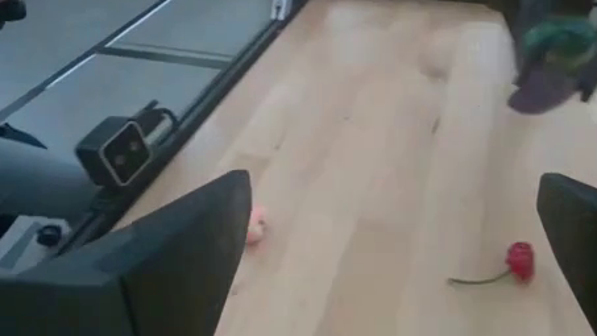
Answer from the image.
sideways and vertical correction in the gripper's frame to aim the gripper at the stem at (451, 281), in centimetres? 5.7 centimetres right, then 14.5 centimetres down
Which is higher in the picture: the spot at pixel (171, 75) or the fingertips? the spot at pixel (171, 75)
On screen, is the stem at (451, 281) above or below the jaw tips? below
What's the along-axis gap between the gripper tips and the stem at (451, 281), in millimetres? 141 millimetres
